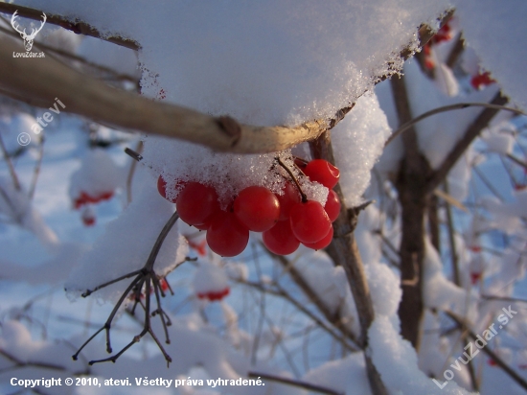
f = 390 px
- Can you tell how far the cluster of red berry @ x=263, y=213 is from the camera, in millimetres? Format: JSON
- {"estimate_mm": 80}
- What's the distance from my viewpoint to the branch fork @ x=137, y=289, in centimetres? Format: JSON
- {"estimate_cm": 10}
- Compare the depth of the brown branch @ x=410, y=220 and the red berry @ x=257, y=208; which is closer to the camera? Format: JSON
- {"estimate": "red berry"}
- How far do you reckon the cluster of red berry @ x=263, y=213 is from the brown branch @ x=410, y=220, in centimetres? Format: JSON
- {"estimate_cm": 17}
